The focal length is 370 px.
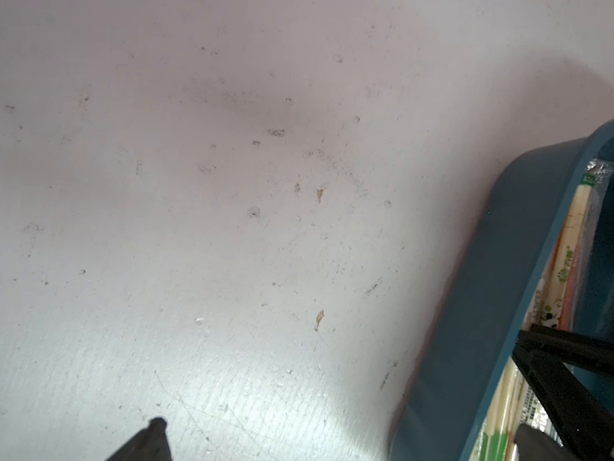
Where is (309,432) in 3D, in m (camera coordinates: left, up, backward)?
(-0.002, -0.105, -0.200)

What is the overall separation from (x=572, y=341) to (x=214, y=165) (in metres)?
0.204

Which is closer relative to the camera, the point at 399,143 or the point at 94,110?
the point at 94,110

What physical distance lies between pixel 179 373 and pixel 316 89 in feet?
0.478

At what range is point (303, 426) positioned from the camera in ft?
0.652

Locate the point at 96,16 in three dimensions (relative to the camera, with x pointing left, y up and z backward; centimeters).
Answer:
(8.5, 8.1, -15.9)

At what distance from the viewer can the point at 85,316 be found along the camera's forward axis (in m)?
0.168

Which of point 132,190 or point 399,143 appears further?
point 399,143

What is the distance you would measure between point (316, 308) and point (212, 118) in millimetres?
101

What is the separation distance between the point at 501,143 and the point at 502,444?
171 millimetres

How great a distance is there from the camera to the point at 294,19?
7.02 inches

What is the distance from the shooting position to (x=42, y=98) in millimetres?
157

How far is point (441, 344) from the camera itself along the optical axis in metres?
0.196

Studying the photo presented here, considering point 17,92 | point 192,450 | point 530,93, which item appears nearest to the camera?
point 17,92

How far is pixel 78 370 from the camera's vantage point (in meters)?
0.169

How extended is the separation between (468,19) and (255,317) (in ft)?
0.623

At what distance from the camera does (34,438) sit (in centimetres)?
16.7

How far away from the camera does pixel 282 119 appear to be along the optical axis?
18.1cm

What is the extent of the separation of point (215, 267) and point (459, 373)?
12.8cm

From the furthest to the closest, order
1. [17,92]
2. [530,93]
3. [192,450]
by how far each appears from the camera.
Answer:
[530,93] → [192,450] → [17,92]

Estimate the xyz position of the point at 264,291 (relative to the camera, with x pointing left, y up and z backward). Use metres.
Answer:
(0.021, -0.029, -0.186)

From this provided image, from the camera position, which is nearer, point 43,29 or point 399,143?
point 43,29

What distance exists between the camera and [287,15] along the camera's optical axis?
17.7cm
